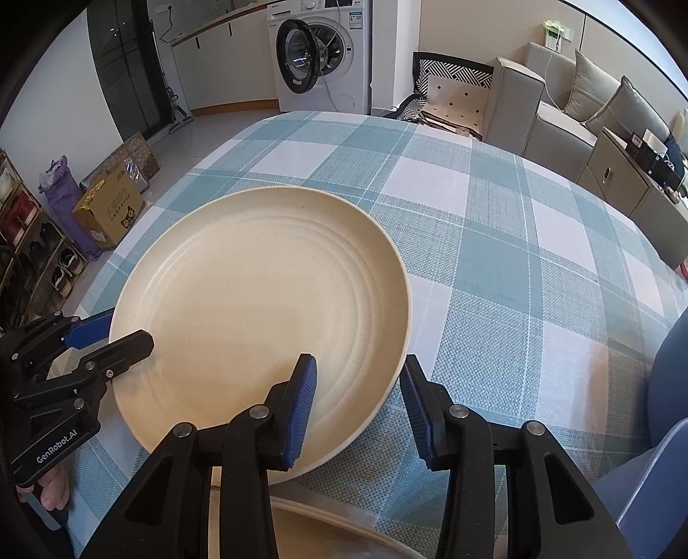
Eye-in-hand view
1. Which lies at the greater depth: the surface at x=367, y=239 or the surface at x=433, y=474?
the surface at x=367, y=239
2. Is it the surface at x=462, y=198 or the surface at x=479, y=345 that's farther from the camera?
the surface at x=462, y=198
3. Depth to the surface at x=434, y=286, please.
0.169 m
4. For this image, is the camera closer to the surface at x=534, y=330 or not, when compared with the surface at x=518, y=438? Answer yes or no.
no
